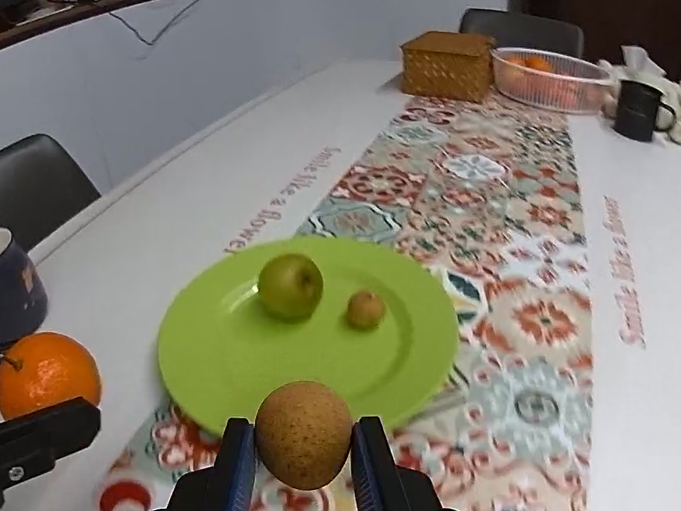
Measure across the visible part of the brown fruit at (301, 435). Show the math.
Actual size: about 2.7 cm
Edge pixels: (292, 488), (312, 380)
Size in pixels = sqrt((312 - 292)^2 + (488 - 380)^2) = 110 px
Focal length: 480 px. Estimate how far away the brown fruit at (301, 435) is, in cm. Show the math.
Distance = focal length * actual size / size in pixels = 480 * 2.7 / 110 = 11.8 cm
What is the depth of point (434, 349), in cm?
31.9
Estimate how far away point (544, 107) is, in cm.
76.4
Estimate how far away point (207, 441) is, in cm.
29.8
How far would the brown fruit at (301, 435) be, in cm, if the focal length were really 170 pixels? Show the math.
Distance = focal length * actual size / size in pixels = 170 * 2.7 / 110 = 4.2 cm
